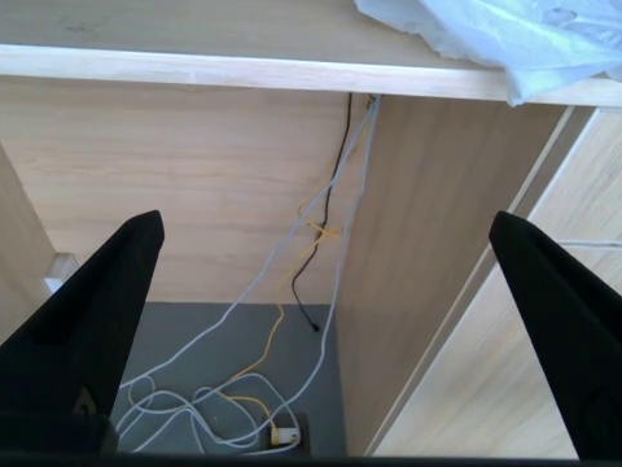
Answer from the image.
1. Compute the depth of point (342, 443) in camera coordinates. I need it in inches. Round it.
44 inches
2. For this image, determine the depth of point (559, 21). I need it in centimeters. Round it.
16 centimeters
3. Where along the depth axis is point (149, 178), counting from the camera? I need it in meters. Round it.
1.00 meters
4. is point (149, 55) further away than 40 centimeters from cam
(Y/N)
N
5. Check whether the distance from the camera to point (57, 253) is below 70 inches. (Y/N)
Y
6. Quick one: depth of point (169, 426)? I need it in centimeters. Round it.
111 centimeters
